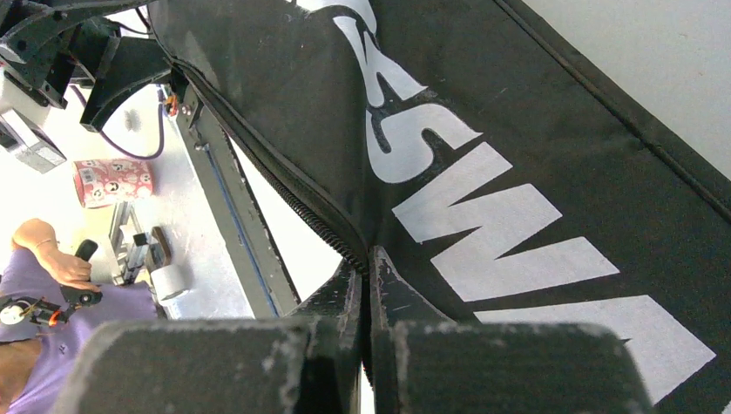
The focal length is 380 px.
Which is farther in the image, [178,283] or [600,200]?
[178,283]

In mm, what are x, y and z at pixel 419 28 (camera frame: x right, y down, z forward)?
(38, -126, 263)

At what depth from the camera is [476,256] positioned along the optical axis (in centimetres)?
25.0

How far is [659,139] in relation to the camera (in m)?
0.184

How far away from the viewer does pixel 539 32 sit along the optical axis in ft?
0.699

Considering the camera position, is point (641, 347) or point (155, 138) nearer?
point (641, 347)

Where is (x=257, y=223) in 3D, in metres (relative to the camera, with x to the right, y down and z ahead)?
(-0.140, 0.022, 0.487)

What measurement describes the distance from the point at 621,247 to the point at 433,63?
163 mm

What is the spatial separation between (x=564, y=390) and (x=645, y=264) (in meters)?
0.208

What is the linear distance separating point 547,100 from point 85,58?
1.316 feet

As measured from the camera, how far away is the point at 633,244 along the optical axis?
0.195 meters

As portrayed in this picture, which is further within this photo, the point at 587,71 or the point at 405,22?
the point at 405,22

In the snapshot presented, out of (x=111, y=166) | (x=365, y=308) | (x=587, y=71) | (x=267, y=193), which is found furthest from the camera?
(x=111, y=166)

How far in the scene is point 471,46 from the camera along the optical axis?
24.0cm

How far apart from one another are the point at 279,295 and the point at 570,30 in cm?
41.5

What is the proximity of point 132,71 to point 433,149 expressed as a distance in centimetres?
31.9

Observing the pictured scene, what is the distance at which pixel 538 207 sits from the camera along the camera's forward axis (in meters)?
0.224

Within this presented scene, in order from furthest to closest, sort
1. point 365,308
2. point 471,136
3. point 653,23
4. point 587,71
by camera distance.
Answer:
point 471,136
point 587,71
point 653,23
point 365,308

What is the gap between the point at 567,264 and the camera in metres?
0.216

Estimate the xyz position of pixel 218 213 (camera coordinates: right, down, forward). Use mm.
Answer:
(-220, 9, 562)

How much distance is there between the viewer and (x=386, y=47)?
27.7 cm

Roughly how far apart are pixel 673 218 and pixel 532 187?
6.9 centimetres

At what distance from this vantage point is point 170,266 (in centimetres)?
72.3
